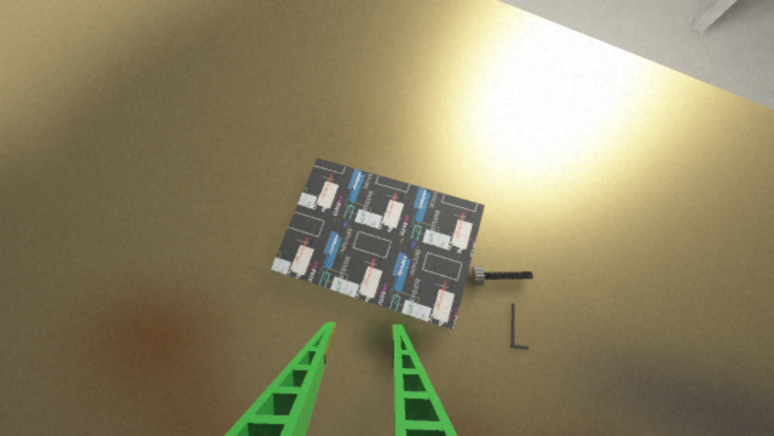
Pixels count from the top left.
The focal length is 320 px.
**Question:** In the gripper frame, how far must I translate up or down so I'm aligned with the hex key?
**Answer:** 9cm down

**Question:** How much further along its pointing direction must the tool tip go to reach the level of the book?
**Answer:** about 17cm

**Question:** So if I just push forward from here, do I pass within 3cm of the book?
**Answer:** yes

